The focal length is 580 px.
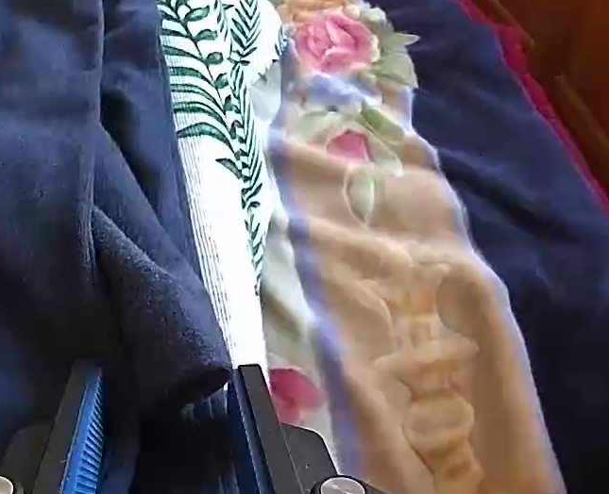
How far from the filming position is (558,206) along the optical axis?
50.3 centimetres

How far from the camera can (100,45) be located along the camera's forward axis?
0.578 ft

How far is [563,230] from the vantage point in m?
0.487

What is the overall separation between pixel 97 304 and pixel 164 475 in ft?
0.128

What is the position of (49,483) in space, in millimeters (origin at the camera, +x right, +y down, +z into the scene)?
(-34, 34, 72)

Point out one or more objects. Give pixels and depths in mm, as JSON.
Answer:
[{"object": "dark blue blanket", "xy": [530, 177], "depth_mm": 526}]

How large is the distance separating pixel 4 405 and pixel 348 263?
1.231 feet

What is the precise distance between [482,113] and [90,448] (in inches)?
22.35

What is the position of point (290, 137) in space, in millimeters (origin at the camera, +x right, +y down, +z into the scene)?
(-12, -105, 562)

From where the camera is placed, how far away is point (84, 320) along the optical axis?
0.388 ft

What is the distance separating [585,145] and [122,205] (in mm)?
1258

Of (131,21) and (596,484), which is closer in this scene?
(131,21)

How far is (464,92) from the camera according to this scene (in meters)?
0.601

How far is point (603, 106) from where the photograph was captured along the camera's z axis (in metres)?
1.106

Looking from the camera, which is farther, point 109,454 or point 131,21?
point 131,21

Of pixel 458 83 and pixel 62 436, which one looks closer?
pixel 62 436

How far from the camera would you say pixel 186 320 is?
4.38 inches

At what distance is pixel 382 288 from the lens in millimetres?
462
